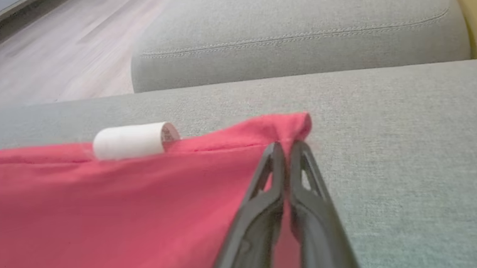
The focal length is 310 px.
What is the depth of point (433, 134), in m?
0.201
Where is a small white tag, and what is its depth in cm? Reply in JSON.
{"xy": [132, 140], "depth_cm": 10.4}
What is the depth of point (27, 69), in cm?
150.1
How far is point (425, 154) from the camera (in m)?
0.188
